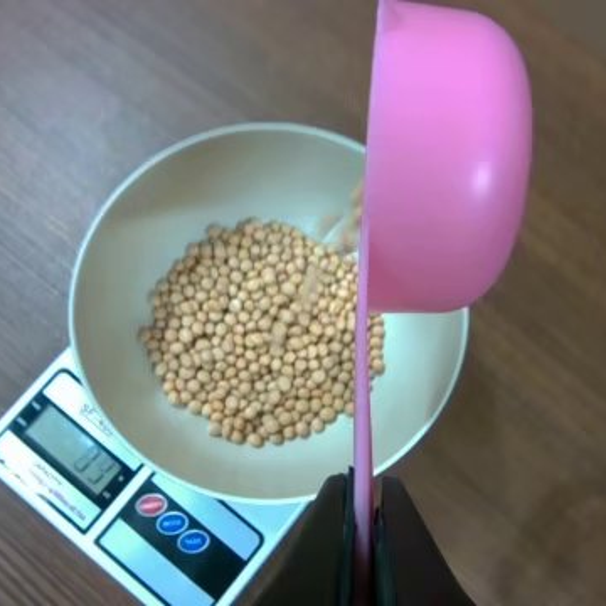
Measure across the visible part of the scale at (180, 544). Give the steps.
Physical size ≈ 15.3 cm
Opposite edges: (9, 413), (254, 572)
Size in the image = √((254 − 9)² + (572 − 413)²) = 292 px
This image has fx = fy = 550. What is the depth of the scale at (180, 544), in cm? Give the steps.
Distance = focal length × physical size / size in the image = 550 × 15.3 / 292 = 28.8 cm
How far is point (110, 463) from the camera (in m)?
0.281
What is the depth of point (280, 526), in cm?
28.2
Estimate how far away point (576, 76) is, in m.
0.428
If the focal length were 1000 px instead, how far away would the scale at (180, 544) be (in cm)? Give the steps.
Distance = focal length × physical size / size in the image = 1000 × 15.3 / 292 = 52.4 cm
